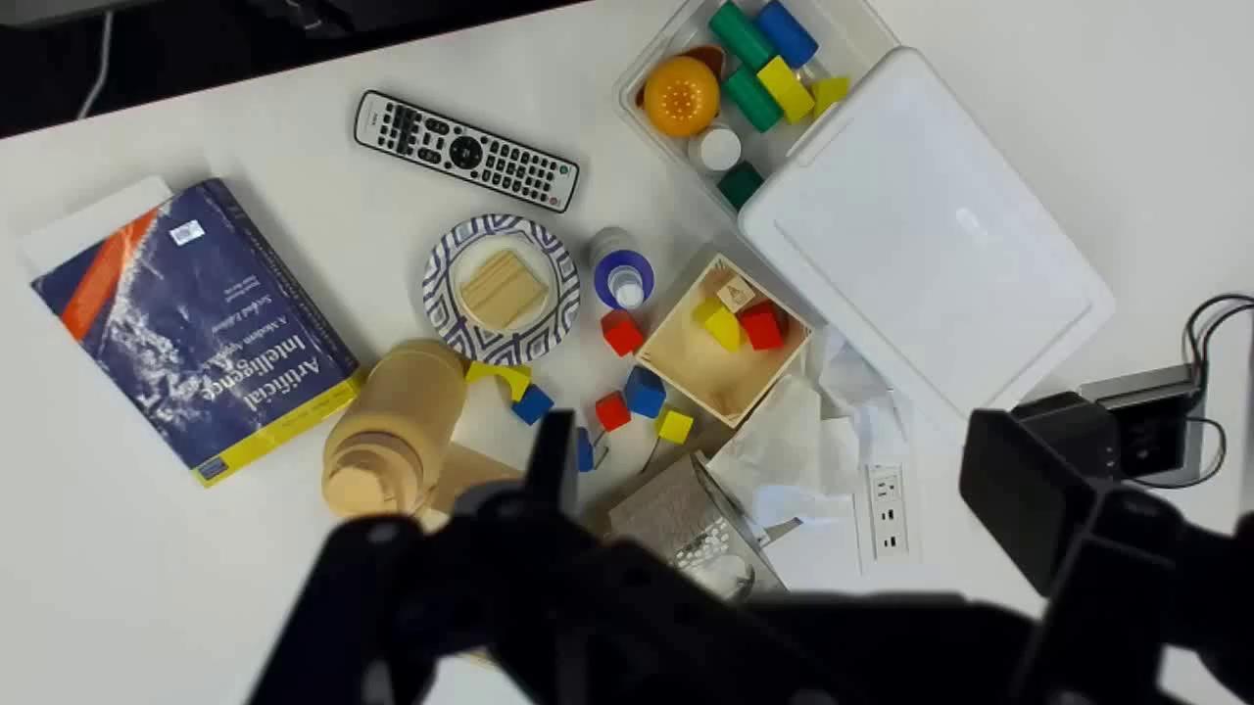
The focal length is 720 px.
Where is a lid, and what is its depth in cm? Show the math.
Position in the image: (907, 233)
Edge pixels: (842, 332), (1014, 170)
Apparent size = sqrt((1014 - 842)^2 + (332 - 170)^2) = 236 px
Real size ≈ 19.9 cm
Depth = focal length * real size / apparent size = 720 * 19.9 / 236 = 60.7 cm
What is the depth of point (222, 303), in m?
0.67
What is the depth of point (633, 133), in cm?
68.9
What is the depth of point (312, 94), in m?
0.65
